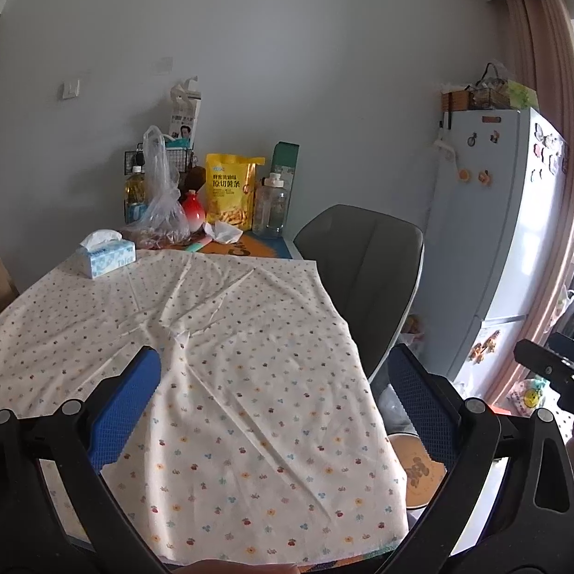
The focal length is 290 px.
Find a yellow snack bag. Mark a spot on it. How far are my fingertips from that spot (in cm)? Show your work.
Where the fingertips would meet: pixel (272, 342), depth ≈ 13.1 cm
Yellow snack bag: pixel (230, 175), depth ≈ 95.5 cm
Forward = object depth - fingertip depth = 95.5 - 13.1 = 82.4 cm
Right of the fingertips ≈ -14.8 cm
Down from the fingertips ≈ -35.9 cm
Straight-line distance = √(forward² + right² + down²) = √(82.4² + (-14.8)² + (-35.9)²) = 91.1 cm
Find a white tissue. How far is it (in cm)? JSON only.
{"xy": [104, 235], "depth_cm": 61.8}
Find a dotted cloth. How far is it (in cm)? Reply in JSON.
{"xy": [258, 453], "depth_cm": 26.4}
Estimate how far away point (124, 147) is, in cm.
106.0
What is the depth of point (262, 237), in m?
1.01
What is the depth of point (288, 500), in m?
0.21
